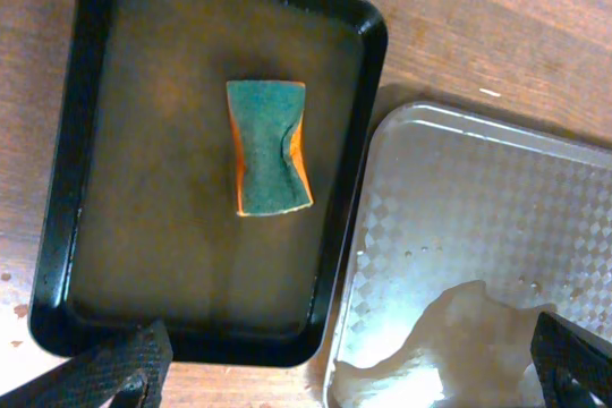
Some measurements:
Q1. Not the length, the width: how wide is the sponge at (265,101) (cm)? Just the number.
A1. 4.6

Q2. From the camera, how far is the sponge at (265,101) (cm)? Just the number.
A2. 25.4

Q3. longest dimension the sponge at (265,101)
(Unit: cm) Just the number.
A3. 9.4

